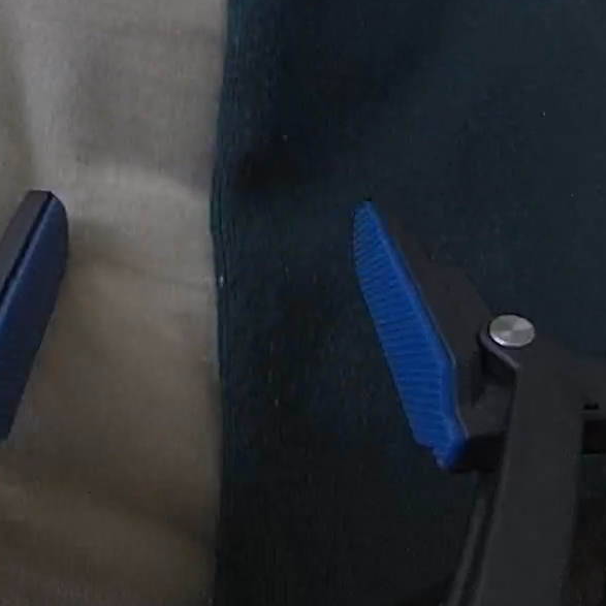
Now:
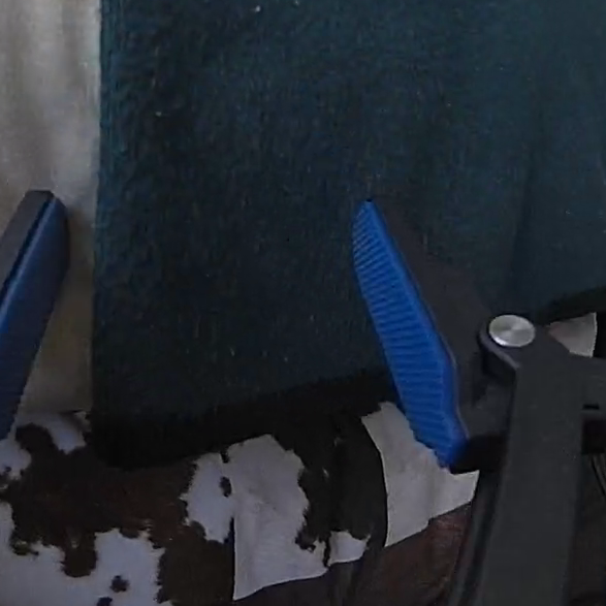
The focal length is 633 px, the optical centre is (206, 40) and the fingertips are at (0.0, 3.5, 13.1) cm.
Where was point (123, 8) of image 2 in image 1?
[240, 305]
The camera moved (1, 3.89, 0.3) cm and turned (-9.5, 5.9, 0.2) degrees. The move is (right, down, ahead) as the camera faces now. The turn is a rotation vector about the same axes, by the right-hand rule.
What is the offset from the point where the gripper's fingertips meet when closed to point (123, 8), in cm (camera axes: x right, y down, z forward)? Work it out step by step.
Same point in image 1: (240, 305)
Lens distortion: too large to triangulate
Depth ≈ 12.5 cm
Right of the camera = (x - centre x) * depth / focal length = (123 - 206) * 12.5 / 633 = -1.6 cm
Down from the camera = (y - centre y) * depth / focal length = (8 - 40) * 12.5 / 633 = -0.6 cm
Offset = (right, down, depth) - fingertips = (-1.6, -0.6, 12.5) - (0.0, 3.5, 13.1) = (-1.6, -4.1, -0.6) cm
Would the fingertips close on that exact spot? no
